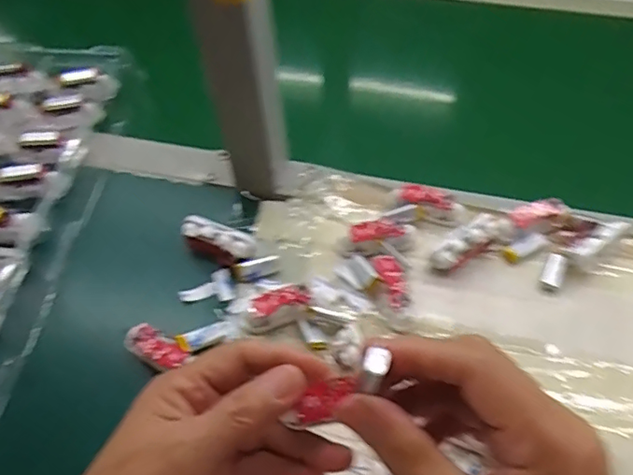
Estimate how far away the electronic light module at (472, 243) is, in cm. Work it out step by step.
Opposite edges: (428, 261), (512, 220)
Real span ≈ 7.3 cm
Apparent span = √((512 - 428)² + (261 - 220)²) = 93 px
Focal length ≈ 540 px
Distance from the camera = focal length × real span / apparent span = 540 × 7.3 / 93 = 42.4 cm
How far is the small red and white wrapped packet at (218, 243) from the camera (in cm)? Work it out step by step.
Opposite edges: (180, 229), (254, 255)
Real span ≈ 6.3 cm
Apparent span = √((254 - 180)² + (255 - 229)²) = 78 px
Distance from the camera = focal length × real span / apparent span = 540 × 6.3 / 78 = 43.6 cm
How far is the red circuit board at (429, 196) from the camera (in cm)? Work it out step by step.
Opposite edges: (398, 192), (454, 200)
Real span ≈ 4.6 cm
Apparent span = √((454 - 398)² + (200 - 192)²) = 57 px
Distance from the camera = focal length × real span / apparent span = 540 × 4.6 / 57 = 43.6 cm
